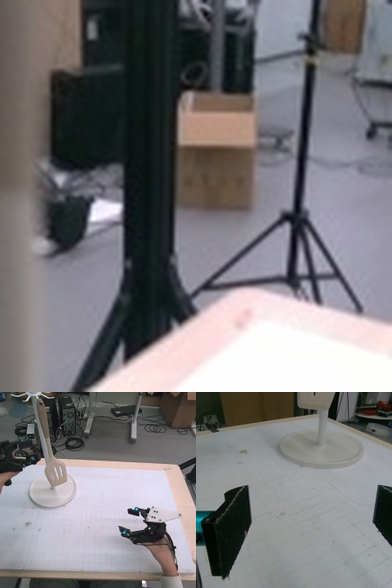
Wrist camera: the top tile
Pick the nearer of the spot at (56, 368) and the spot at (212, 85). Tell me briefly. The spot at (56, 368) is closer.
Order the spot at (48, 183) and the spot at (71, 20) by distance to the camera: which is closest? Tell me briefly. It's the spot at (48, 183).
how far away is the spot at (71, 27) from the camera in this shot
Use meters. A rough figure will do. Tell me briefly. Somewhere near 3.5 meters.
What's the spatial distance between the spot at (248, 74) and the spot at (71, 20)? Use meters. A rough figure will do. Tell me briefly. It's about 0.9 meters.
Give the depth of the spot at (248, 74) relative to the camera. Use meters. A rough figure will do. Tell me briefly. The camera is 3.9 meters from the spot at (248, 74).
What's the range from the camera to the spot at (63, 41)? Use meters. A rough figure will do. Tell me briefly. Depth: 3.5 meters.
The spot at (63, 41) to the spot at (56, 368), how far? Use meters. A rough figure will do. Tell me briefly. Straight line: 2.0 meters.
